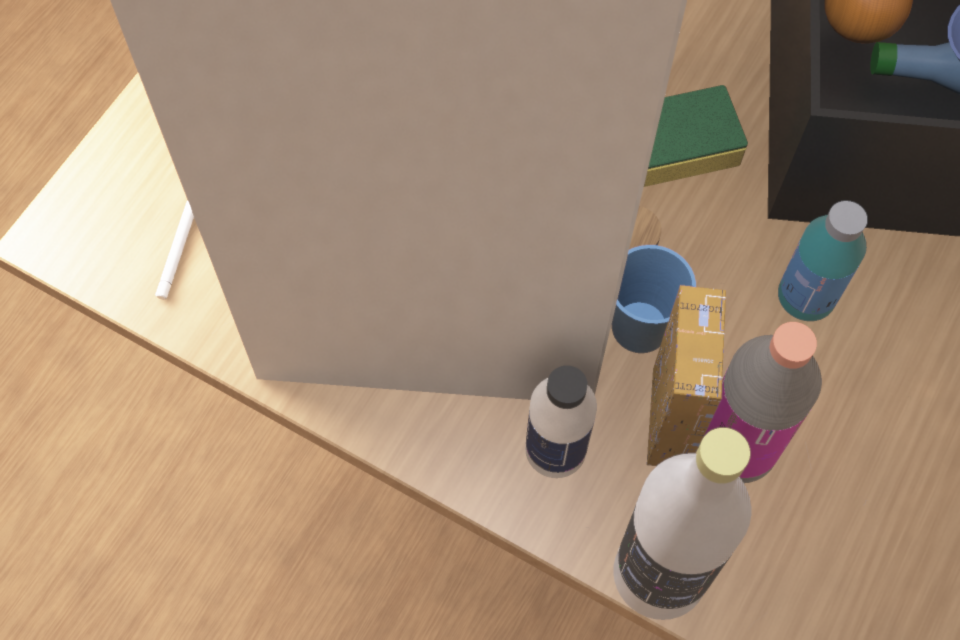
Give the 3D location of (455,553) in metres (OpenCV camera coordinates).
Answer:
(-0.031, 0.297, 1.697)

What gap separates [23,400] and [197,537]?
311mm

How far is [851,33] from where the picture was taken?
1231mm

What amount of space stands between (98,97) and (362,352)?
1081 millimetres

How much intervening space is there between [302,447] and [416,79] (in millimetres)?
1093

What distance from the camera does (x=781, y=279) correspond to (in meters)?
1.178

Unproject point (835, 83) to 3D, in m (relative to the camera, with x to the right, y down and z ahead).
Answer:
(0.340, -0.226, 1.275)

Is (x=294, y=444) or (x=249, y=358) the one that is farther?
(x=294, y=444)

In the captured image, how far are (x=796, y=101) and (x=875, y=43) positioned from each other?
7.05 inches

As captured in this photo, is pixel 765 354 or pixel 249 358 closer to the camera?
pixel 765 354

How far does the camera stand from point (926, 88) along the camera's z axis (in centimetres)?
127.3

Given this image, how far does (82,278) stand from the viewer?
1.186 metres

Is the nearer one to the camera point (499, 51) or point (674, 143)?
point (499, 51)

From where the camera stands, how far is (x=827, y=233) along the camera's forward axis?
107.0 centimetres

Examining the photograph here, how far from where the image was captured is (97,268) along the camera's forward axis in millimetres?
1190

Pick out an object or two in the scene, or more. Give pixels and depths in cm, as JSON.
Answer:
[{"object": "bottle", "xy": [684, 527], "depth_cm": 87.6}]

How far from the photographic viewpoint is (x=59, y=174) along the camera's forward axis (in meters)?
1.230

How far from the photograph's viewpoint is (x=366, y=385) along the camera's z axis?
3.741 feet
